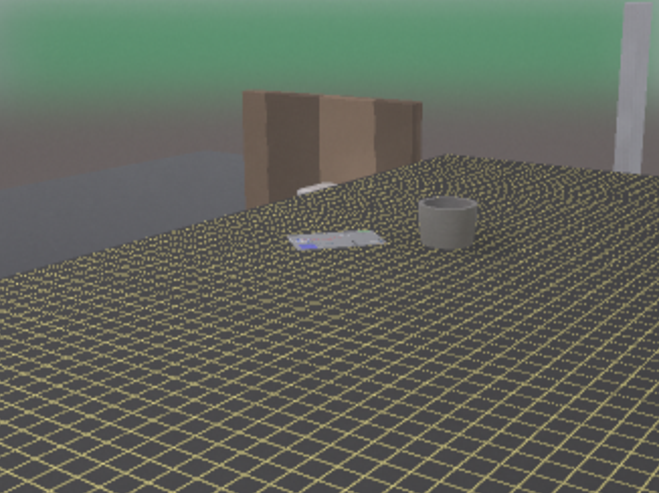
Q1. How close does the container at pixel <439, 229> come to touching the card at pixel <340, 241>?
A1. 3.2 cm

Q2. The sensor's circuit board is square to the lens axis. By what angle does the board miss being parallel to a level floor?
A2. 75°

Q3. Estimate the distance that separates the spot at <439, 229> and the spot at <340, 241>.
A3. 9.6 cm

